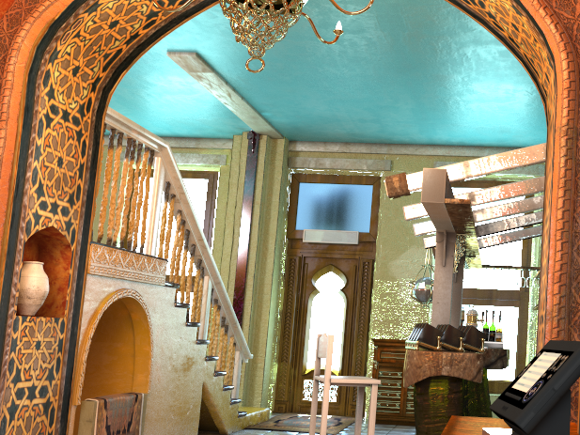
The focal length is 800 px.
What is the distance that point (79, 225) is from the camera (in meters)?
6.62

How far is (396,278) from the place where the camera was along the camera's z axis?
12.8 m

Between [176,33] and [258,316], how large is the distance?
17.3 ft

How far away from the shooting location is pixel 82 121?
21.6 ft

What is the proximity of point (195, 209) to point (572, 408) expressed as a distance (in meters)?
9.97

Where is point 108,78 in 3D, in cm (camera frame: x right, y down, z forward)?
(-142, -110, 680)

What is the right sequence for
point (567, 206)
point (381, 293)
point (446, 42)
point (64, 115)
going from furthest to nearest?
1. point (381, 293)
2. point (446, 42)
3. point (64, 115)
4. point (567, 206)

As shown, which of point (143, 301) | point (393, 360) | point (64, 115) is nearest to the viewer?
point (64, 115)

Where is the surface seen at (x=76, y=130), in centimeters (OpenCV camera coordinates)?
(-159, -66, 652)

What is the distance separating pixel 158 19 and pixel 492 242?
19.3 feet

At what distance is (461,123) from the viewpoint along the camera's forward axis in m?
11.4

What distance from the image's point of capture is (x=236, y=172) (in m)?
13.4

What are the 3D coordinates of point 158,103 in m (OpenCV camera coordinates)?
(-1.83, -1.61, 11.97)

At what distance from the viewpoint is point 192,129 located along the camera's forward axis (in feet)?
43.7

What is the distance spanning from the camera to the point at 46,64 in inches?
239

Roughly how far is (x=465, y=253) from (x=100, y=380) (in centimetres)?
410

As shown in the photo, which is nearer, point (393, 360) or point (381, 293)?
point (393, 360)

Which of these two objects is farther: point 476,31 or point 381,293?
point 381,293

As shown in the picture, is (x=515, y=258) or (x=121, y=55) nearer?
(x=121, y=55)

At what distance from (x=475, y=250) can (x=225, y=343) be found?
345 cm

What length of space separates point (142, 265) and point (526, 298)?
6873 millimetres

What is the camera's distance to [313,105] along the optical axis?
11.3 m

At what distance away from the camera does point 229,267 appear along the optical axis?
12876 millimetres
